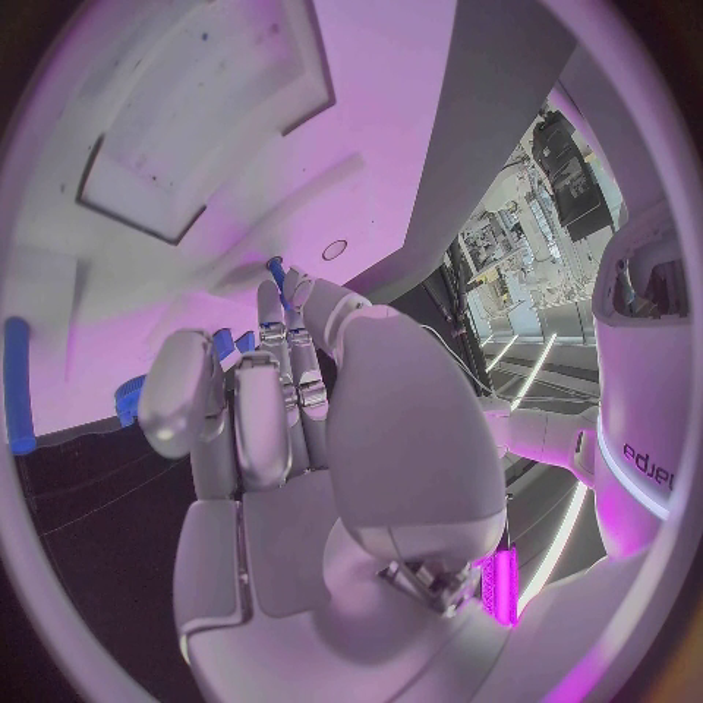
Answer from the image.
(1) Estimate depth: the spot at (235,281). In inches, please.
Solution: It's about 4.6 in away.
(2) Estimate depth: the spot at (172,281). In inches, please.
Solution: It's about 3.2 in away.
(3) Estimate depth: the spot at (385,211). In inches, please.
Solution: It's about 5.8 in away.
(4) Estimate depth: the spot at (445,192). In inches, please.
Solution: It's about 6.6 in away.
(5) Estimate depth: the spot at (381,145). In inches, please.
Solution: It's about 3.3 in away.
